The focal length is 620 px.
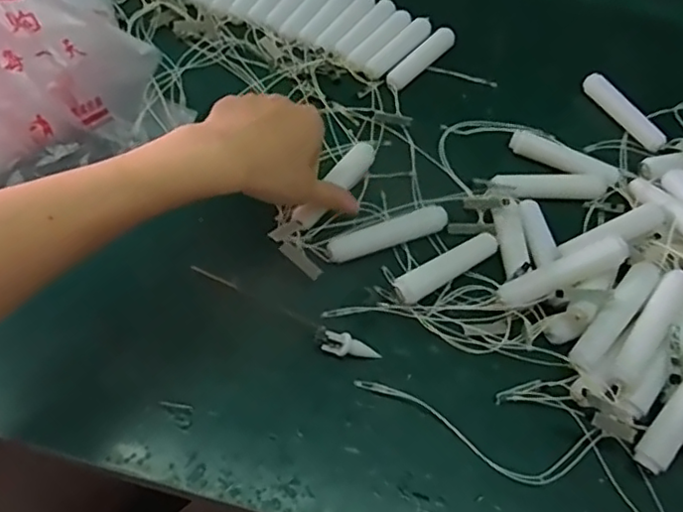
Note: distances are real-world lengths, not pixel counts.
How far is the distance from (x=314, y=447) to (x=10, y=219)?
20.2 centimetres

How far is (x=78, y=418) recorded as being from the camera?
366 millimetres

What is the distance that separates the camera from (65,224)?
0.964 feet

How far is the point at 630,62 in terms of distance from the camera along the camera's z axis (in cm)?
58.8

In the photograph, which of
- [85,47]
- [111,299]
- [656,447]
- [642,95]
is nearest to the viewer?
[656,447]

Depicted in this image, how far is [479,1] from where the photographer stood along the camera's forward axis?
2.062 ft

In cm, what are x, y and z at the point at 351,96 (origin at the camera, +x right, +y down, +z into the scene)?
(0.9, -13.6, 53.2)

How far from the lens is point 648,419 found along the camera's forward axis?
37.6 centimetres

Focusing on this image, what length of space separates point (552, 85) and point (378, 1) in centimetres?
18.0

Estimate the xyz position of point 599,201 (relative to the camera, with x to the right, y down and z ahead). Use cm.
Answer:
(20.1, -4.2, 48.0)

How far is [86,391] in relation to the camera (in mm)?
376

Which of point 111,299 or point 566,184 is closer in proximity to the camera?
point 111,299

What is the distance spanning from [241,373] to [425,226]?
6.48 inches

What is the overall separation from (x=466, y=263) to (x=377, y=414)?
124mm

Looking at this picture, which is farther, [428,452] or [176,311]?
[176,311]

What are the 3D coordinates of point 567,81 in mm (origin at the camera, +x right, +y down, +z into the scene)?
(207, -160, 564)

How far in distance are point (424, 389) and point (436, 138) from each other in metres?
0.219

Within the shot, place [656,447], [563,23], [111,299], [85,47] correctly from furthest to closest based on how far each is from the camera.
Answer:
1. [563,23]
2. [85,47]
3. [111,299]
4. [656,447]

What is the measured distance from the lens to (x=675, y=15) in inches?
24.91

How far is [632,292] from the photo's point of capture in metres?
0.398

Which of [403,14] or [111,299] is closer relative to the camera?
[111,299]

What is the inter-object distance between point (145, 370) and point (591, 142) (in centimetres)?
39.8

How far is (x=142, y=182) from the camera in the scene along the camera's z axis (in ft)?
1.034
